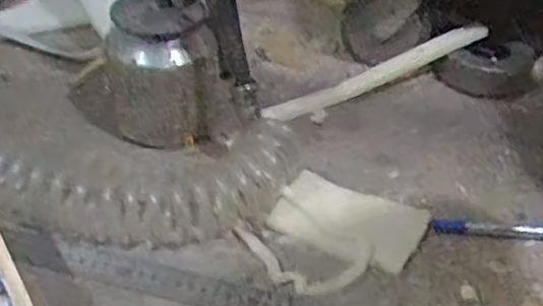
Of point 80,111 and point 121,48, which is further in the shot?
point 80,111

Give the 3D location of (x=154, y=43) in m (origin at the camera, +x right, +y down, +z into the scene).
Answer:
(-0.101, -0.094, 0.613)

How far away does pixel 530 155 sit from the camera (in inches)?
27.89

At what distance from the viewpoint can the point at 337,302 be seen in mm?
540

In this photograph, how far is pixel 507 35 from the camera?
0.814 m

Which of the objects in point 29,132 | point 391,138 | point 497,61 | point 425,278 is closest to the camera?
point 425,278

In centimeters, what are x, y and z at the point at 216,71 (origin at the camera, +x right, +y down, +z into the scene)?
(-4.9, -7.2, 63.6)

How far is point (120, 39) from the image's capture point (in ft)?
2.014

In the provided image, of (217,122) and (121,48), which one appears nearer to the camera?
(121,48)

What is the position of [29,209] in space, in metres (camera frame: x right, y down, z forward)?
(-0.197, 0.047, 0.580)

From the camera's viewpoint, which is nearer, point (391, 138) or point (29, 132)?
point (29, 132)

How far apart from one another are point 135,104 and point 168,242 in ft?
0.441

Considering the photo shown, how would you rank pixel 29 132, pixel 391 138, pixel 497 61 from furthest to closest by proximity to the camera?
pixel 497 61, pixel 391 138, pixel 29 132

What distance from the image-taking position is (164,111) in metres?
0.642

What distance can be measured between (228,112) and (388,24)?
0.223 meters

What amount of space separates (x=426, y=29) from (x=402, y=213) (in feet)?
0.874

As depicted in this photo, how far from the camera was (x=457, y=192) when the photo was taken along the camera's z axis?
25.90 inches

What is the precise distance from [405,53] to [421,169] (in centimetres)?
15.6

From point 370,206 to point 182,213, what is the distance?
16.3cm

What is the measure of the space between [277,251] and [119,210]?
135mm

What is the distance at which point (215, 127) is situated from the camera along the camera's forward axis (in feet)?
2.247

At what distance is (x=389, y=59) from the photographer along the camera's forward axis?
0.775 meters

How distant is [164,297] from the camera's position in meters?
0.534
